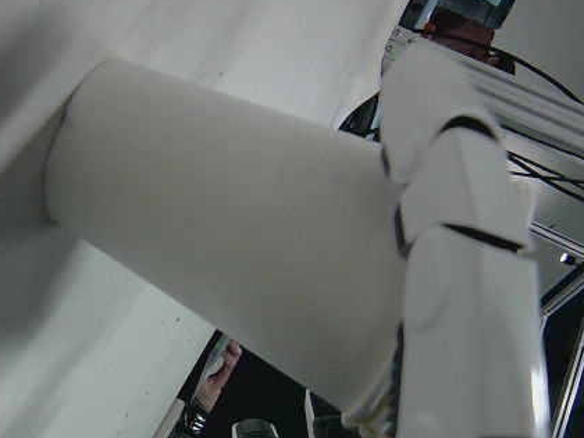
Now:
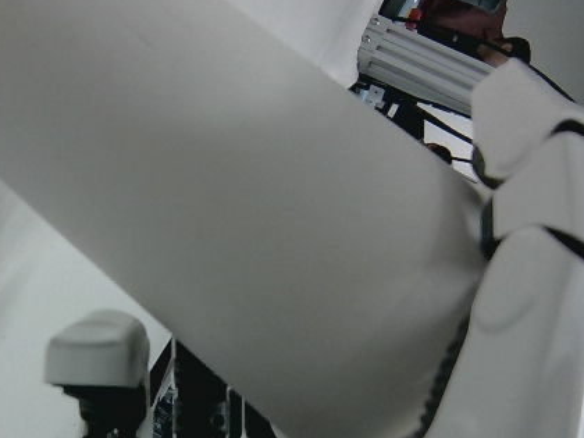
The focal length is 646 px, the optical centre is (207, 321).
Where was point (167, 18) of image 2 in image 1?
out of view
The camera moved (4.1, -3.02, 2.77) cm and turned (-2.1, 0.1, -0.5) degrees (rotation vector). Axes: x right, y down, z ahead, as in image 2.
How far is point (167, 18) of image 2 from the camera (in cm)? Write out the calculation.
Match in image 1: out of view, so can't triangulate
Depth ~ 10.6 cm
